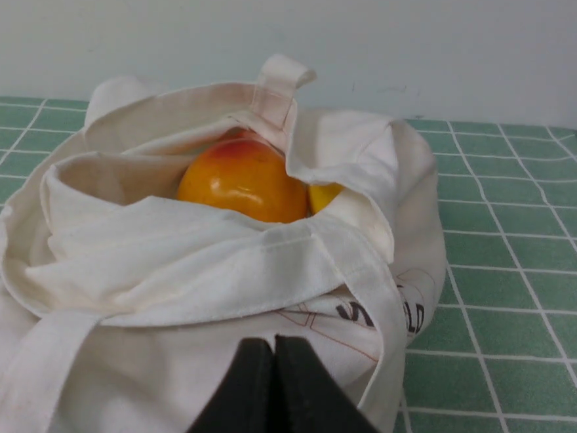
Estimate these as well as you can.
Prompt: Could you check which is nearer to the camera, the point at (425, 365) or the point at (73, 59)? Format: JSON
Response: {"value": "point at (425, 365)"}

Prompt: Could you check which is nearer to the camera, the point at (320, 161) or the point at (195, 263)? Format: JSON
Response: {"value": "point at (195, 263)"}

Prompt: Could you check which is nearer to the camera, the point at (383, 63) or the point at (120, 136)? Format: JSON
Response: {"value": "point at (120, 136)"}

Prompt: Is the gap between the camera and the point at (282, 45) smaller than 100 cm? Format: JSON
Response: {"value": true}

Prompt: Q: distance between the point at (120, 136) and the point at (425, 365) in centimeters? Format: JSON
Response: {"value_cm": 22.4}

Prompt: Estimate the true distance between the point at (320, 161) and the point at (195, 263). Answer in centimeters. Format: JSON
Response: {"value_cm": 13.0}

